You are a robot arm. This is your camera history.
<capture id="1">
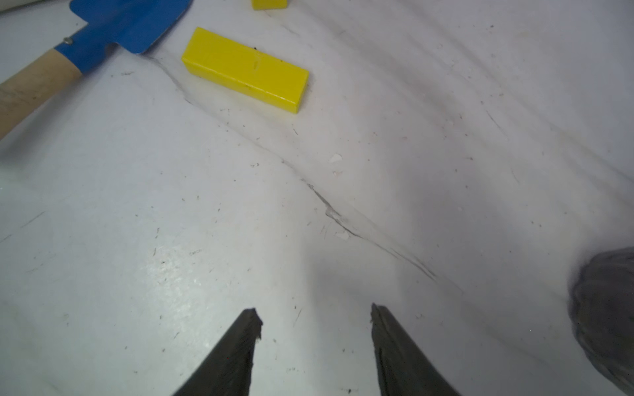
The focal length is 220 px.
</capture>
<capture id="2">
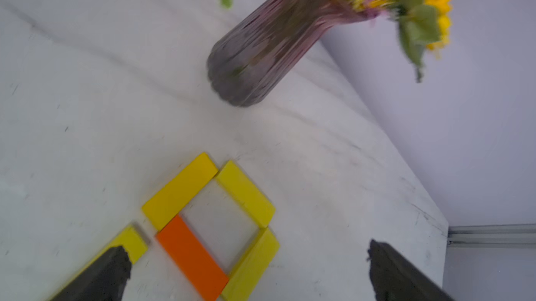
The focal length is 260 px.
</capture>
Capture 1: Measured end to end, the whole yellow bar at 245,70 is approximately four inches.
